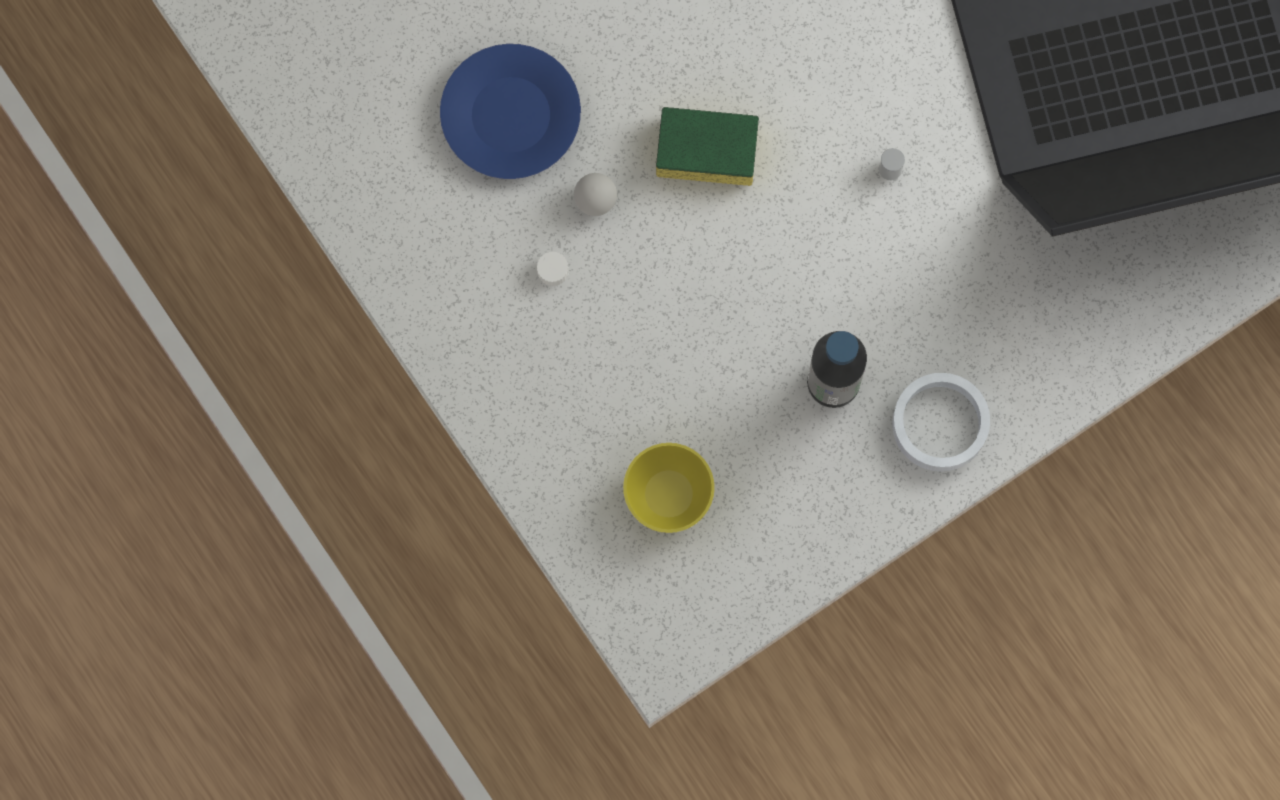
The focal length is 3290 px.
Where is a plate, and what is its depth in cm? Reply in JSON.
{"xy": [510, 111], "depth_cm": 329.9}
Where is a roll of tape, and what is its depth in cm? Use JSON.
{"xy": [951, 384], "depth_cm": 322.4}
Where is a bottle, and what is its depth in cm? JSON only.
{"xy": [836, 369], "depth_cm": 311.2}
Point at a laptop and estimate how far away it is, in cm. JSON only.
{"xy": [1125, 102], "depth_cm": 328.8}
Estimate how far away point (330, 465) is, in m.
4.075
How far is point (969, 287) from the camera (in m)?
3.263
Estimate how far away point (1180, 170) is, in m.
3.160
